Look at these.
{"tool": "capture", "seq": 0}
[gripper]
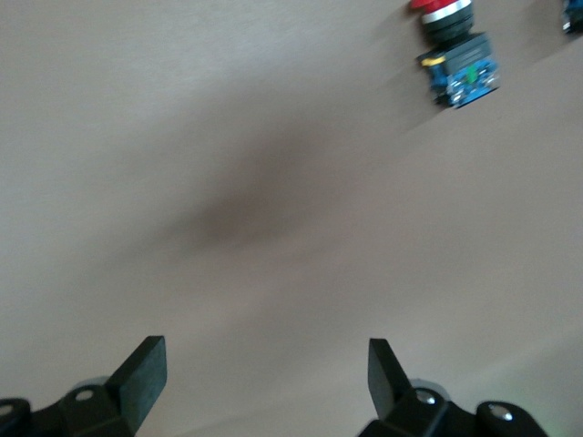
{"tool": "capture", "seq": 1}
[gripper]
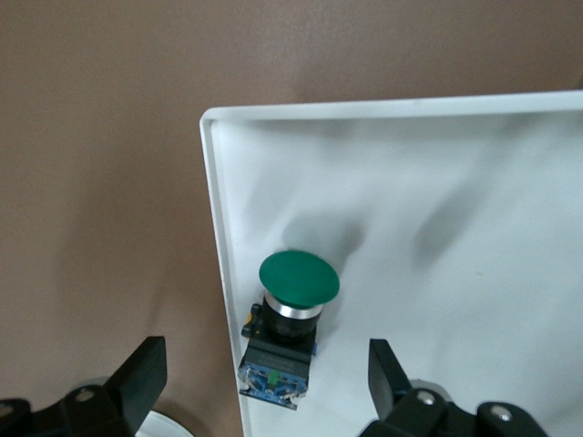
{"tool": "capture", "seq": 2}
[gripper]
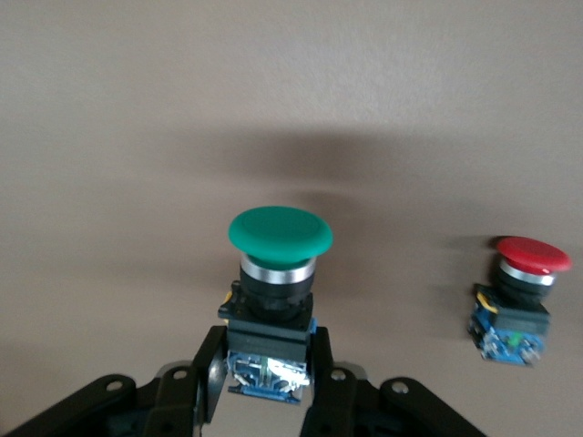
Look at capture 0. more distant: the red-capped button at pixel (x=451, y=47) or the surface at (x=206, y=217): The surface at (x=206, y=217)
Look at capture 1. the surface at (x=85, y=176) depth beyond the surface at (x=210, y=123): 9.0 centimeters
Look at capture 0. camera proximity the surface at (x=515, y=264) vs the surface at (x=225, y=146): The surface at (x=225, y=146)
